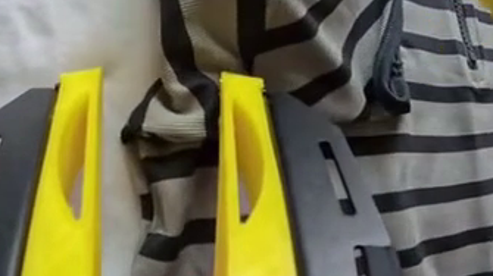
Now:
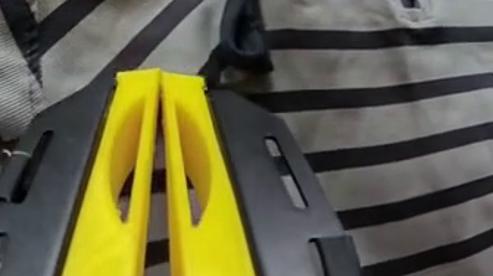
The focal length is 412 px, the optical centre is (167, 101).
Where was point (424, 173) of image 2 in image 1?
[468, 209]
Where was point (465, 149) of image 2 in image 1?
out of view
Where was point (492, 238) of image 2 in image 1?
out of view
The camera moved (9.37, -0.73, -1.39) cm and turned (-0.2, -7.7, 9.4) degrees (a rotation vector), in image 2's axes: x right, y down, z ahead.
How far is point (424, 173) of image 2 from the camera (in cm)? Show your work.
Same point in image 1: (468, 209)
Lens distortion: too large to triangulate
Estimated depth ≈ 22.2 cm
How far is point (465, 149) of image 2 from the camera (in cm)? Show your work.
Same point in image 1: out of view, so can't triangulate
Estimated depth ≈ 22.8 cm
